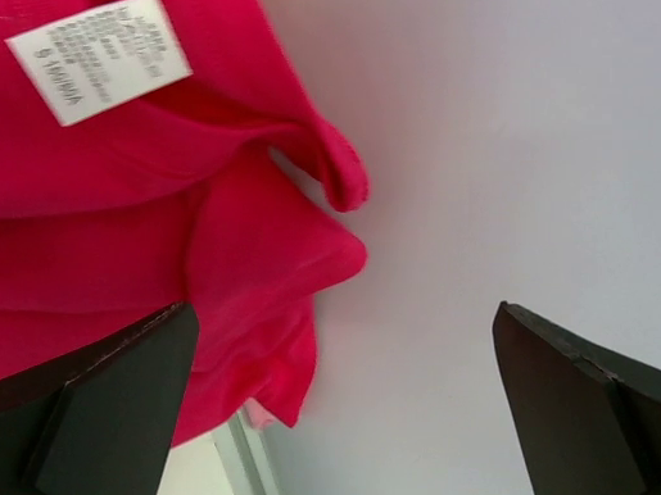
**Question:** What's the camera depth reading for the spot at pixel <218, 241>? Roughly is fine.
**Answer:** 19 cm.

**Question:** Guess how far the spot at pixel <14, 101> is from the lens. Roughly is fine.
**Answer:** 15 cm.

**Question:** Depth reading at the spot at pixel <493, 480>? Roughly is fine.
**Answer:** 28 cm.

**Question:** So how far away from us is the crumpled crimson shirt at <89, 191> in this picture? Roughly is fine.
**Answer:** 16 cm.

**Question:** Work out which of the spot at pixel <363, 468> and the spot at pixel <276, 3> is closer to the camera.
**Answer:** The spot at pixel <276, 3>.

**Question:** Please report the distance between the lens and the spot at pixel <254, 3>. Roughly is fine.
**Answer:** 15 cm.

**Question:** What's the distance to the spot at pixel <236, 330> from the camera position? Roughly is fine.
**Answer:** 23 cm.

**Question:** Any idea how far the crumpled crimson shirt at <89, 191> is from the spot at pixel <254, 3>? Roughly is fine.
**Answer:** 8 cm.

